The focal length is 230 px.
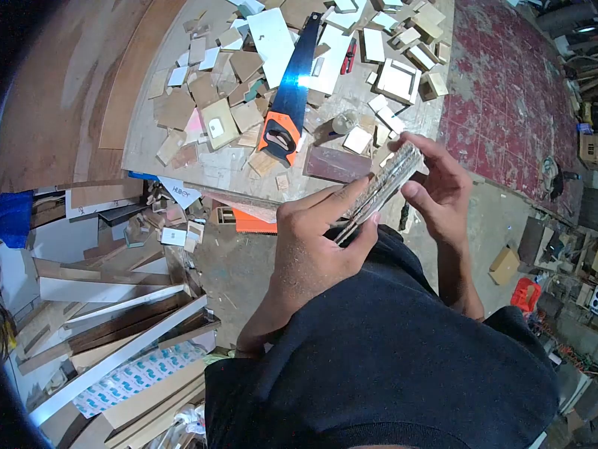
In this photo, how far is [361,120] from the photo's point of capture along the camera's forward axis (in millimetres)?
660

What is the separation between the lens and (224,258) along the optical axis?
153.9 centimetres

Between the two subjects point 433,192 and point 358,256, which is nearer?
point 358,256

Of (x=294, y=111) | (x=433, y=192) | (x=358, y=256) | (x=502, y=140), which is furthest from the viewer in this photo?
(x=502, y=140)

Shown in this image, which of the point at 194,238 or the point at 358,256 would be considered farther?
the point at 194,238

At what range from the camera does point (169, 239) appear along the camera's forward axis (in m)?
1.425

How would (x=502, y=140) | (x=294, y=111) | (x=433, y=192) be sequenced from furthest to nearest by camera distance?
(x=502, y=140) > (x=294, y=111) > (x=433, y=192)

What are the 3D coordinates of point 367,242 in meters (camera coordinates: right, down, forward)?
(0.066, 0.018, 0.216)

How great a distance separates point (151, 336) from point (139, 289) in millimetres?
318

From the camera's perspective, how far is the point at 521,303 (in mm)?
1475

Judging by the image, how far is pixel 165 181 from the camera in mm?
1256

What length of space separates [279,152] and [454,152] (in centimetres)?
126.6

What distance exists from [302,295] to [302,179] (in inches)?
20.64

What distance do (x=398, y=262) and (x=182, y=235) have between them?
1474mm

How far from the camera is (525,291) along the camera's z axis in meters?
1.460

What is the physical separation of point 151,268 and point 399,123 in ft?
5.472

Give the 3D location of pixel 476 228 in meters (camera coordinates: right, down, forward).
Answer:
(1.415, 0.023, 1.452)

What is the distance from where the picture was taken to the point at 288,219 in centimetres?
19.3

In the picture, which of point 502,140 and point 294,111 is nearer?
point 294,111

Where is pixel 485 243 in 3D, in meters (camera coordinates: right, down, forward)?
(1.574, 0.147, 1.476)

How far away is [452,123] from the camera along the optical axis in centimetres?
118.4

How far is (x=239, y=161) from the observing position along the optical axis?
695mm

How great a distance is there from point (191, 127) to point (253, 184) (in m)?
0.307
